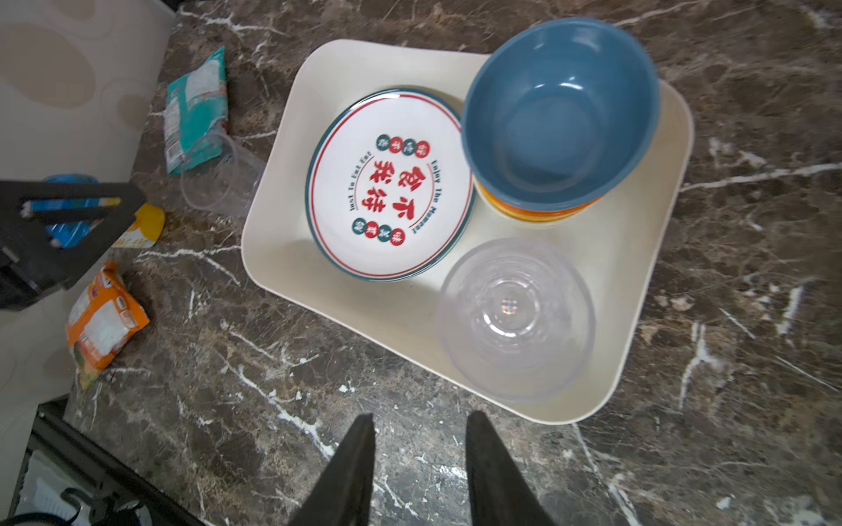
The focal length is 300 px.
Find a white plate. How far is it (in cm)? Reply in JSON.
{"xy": [390, 185], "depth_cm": 33.1}
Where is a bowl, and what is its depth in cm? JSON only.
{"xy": [559, 117], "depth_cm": 21.9}
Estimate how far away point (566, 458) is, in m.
0.268
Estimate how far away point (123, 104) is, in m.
0.536
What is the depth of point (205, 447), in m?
0.395
